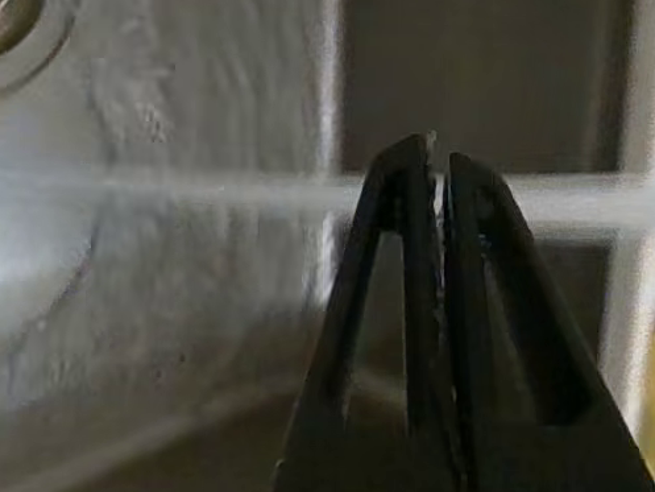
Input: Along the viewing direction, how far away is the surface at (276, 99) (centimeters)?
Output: ~57.6 cm
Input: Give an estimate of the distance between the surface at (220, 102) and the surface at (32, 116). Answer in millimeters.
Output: ~128 mm
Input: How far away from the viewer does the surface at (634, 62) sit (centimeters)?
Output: ~44.7 cm
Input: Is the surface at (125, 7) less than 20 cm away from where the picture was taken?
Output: no
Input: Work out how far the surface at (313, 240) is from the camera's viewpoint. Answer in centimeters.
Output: ~63.2 cm
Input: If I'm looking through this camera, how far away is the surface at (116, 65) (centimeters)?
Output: ~48.5 cm
